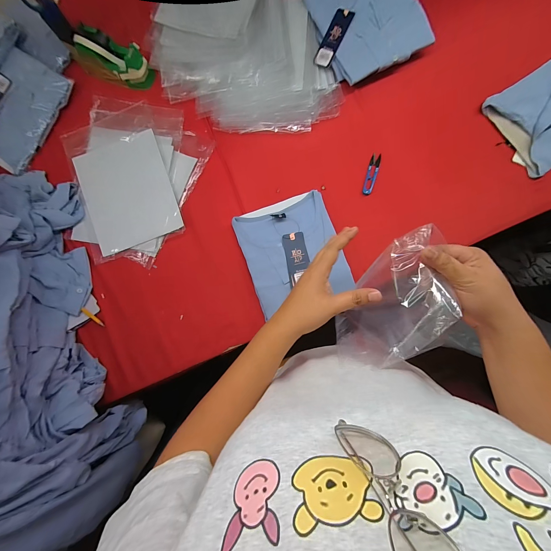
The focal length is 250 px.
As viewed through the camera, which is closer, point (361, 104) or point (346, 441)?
point (346, 441)

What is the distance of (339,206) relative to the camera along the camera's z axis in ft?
1.930

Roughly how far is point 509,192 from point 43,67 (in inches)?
44.27

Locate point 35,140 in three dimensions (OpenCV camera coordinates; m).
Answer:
(-0.594, -0.335, 0.625)

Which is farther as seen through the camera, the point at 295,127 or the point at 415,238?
the point at 295,127

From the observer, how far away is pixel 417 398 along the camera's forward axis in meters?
0.246

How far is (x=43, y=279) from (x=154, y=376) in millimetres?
322

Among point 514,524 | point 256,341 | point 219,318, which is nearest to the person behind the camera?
point 514,524

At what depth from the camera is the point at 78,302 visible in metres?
0.567

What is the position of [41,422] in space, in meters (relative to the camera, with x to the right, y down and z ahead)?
(-0.417, 0.262, 0.450)

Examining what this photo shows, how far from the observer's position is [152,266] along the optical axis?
0.589 meters

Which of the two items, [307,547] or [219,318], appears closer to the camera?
[307,547]

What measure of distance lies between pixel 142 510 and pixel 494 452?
319 millimetres

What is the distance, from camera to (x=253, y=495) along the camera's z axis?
0.185m

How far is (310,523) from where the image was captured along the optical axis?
0.539ft

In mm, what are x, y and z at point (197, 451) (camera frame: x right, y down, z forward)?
(-94, 210, 301)

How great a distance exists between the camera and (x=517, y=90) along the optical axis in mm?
581

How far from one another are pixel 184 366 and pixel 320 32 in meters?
0.836

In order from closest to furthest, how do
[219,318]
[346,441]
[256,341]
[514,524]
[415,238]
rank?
[514,524] → [346,441] → [415,238] → [256,341] → [219,318]

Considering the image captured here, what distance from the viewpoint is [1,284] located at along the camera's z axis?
0.473 m

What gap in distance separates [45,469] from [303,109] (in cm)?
82.8

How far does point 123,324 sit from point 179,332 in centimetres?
12.8

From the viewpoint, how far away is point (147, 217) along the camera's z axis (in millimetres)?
588
